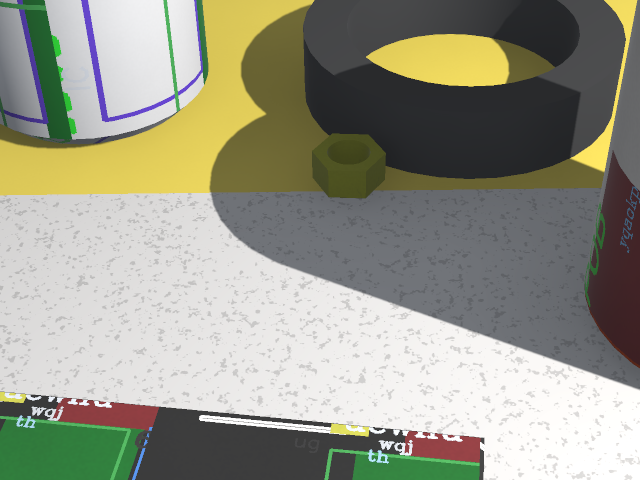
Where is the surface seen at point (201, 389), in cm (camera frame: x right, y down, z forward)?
(-2.9, 3.7, 25.9)

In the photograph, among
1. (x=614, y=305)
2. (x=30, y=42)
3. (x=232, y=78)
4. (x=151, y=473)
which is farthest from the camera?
(x=232, y=78)

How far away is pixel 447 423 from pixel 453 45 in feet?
0.59

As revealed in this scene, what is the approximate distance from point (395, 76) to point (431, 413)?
117mm

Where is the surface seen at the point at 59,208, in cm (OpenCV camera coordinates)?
(-7.8, -0.9, 31.6)

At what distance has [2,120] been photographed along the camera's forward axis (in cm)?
33.9

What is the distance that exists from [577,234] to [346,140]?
74mm

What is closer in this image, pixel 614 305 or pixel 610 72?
pixel 614 305

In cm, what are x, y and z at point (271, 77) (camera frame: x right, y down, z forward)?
(-1.7, -5.7, 37.2)

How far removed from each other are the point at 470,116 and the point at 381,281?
0.192 feet

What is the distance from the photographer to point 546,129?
31.8 cm

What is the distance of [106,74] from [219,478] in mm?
173

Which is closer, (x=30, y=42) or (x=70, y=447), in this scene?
(x=70, y=447)

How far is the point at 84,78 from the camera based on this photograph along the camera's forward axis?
1.050 feet

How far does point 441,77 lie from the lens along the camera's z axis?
0.37 m

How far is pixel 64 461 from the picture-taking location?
0.19 m

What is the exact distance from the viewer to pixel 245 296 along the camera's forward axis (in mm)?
285

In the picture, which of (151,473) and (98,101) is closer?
(151,473)

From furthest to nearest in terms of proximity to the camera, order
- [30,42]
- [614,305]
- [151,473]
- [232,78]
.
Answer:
[232,78] > [30,42] > [614,305] > [151,473]

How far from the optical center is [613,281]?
25.5cm

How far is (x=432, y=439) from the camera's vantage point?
7.40 inches

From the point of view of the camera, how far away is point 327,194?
1.042 feet

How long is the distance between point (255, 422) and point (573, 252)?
0.449 ft
